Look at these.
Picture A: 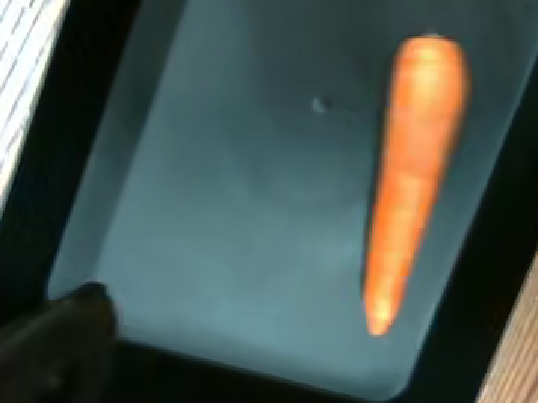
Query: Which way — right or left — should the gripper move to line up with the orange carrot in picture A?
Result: right
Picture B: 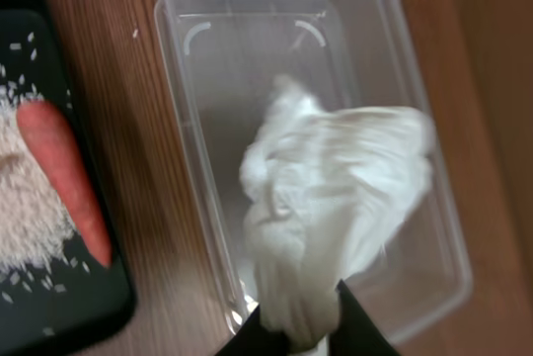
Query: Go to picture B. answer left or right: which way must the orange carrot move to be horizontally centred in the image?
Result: right
